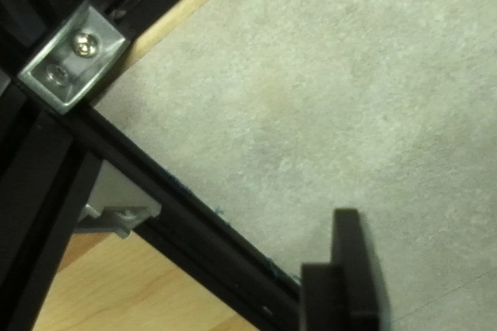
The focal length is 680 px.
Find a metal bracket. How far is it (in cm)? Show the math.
Location: (73, 55)
Opposite edges: (41, 98), (109, 21)
Size in pixels = sqrt((109 - 41)^2 + (98 - 21)^2) = 103 px
Actual size ≈ 3.5 cm
Depth = focal length * actual size / size in pixels = 680 * 3.5 / 103 = 23.1 cm
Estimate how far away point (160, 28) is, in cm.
23.0
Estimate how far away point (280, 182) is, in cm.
27.0
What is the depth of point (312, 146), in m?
0.259
